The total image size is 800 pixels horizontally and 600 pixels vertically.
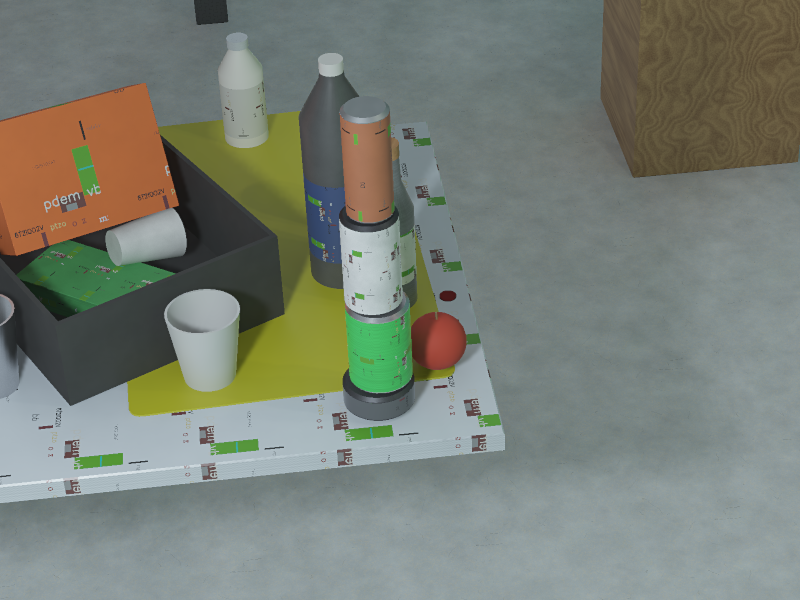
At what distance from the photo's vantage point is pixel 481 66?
13.799 feet

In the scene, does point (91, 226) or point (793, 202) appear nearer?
point (91, 226)

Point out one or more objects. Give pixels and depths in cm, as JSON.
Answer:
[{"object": "box", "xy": [80, 169], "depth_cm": 225.5}]

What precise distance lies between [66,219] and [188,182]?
19.6 centimetres

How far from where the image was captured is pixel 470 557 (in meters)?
2.92

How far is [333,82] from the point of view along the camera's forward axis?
2176 mm

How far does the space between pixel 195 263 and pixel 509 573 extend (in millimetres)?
833

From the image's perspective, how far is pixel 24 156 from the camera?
2218 millimetres

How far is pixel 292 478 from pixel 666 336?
2.529 ft

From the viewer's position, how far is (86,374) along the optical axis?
2.15 m

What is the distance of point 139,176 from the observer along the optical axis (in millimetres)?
2295

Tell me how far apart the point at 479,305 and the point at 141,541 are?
848mm

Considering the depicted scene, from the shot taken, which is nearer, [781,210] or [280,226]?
[280,226]

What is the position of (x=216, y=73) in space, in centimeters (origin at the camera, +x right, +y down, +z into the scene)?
(-42.9, -52.9, 422.6)

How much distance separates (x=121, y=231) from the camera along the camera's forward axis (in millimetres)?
2294

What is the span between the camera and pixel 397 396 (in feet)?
6.88

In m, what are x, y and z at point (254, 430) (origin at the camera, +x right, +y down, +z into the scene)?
(-0.170, 0.152, 2.111)

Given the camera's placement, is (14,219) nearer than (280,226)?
Yes
